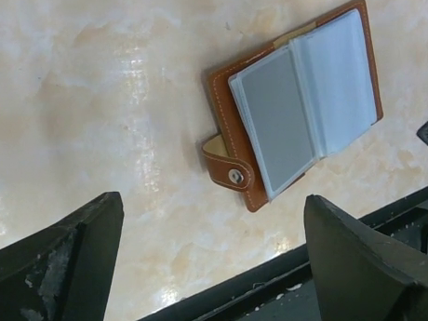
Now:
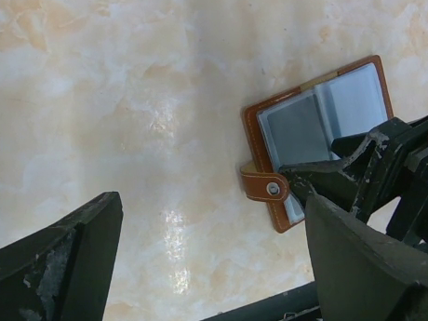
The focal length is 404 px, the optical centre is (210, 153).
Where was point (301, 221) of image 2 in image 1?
[276, 198]
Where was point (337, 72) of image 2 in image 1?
[315, 22]
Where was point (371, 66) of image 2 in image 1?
[355, 12]
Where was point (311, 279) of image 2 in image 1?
[281, 251]
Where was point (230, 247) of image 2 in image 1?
[192, 230]
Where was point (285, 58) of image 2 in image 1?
[254, 7]
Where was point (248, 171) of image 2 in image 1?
[210, 150]
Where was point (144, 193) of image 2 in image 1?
[88, 184]
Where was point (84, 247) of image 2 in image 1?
on the gripper
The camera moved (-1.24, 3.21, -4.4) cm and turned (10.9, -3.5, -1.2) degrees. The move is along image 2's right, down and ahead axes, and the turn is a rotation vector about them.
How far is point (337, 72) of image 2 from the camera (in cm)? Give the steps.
Match in image 1: (315, 22)
Lens distortion: small
Corrected for the turn = (315, 22) rotated by (-10.9, 3.5, 1.2) degrees = (339, 104)
Parallax in y = 104 - 72 = 32 px
Pixels from centre = 104 - 153 = -49 px
Depth = (focal length * move down - pixels from centre * move ahead) / parallax = (404 * 3.21 - (-49) * (-4.4)) / 32 = (1296.84 - 215.6) / 32 = 1081.24 / 32 = 33.8 cm
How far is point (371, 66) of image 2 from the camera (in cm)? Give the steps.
Match in image 1: (355, 12)
Lens distortion: small
Corrected for the turn = (355, 12) rotated by (-10.9, 3.5, 1.2) degrees = (378, 95)
Parallax in y = 95 - 66 = 29 px
Pixels from centre = 95 - 153 = -58 px
Depth = (focal length * move down - pixels from centre * move ahead) / parallax = (404 * 3.21 - (-58) * (-4.4)) / 29 = (1296.84 - 255.2) / 29 = 1041.64 / 29 = 35.9 cm
